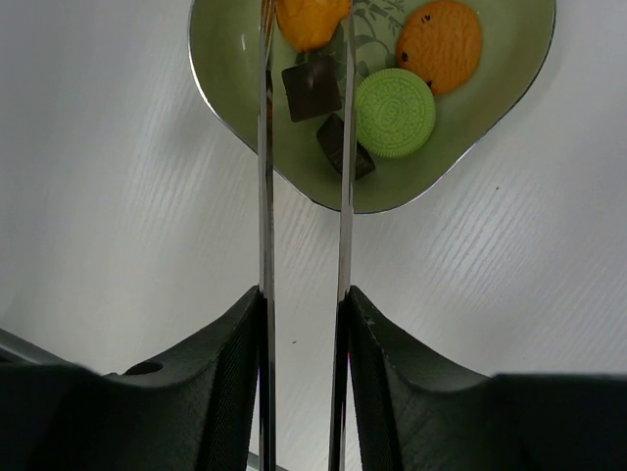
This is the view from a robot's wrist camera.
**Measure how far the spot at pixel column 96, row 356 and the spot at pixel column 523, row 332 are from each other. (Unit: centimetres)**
29.6

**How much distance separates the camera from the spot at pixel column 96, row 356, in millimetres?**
284

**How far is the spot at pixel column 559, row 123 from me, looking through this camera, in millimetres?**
197

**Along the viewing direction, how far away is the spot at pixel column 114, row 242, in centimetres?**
25.4

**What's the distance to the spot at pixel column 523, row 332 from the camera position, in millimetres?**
232

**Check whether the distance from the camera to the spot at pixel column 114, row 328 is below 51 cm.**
Yep.

